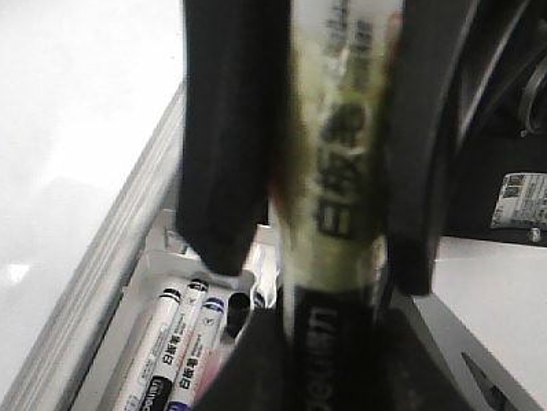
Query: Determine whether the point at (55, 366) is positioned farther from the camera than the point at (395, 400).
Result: Yes
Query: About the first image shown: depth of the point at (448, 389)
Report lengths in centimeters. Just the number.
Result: 8.6
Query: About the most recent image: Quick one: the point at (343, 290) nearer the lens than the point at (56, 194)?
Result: Yes
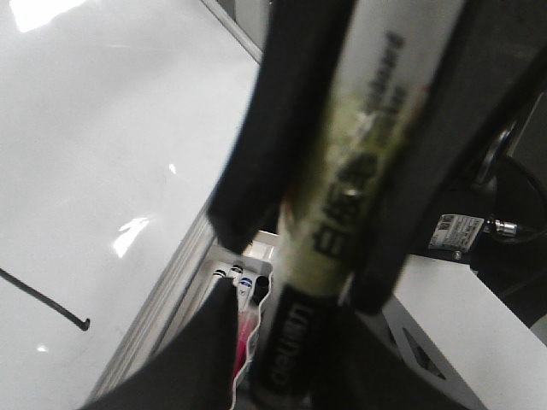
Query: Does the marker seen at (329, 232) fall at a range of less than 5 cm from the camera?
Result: No
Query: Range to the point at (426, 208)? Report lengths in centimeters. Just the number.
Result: 6.3
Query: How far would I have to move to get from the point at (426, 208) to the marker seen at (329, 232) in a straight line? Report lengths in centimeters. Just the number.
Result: 1.6
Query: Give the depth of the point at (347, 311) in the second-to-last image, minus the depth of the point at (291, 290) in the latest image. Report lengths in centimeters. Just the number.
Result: 2.2
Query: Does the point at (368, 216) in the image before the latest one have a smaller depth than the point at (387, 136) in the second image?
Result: No
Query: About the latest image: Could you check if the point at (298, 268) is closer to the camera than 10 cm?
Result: Yes
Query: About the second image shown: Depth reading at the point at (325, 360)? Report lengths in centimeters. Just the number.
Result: 8.9
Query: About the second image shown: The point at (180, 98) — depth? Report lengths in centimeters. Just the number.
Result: 36.1
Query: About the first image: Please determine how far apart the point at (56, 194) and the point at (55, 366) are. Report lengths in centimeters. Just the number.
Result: 7.4
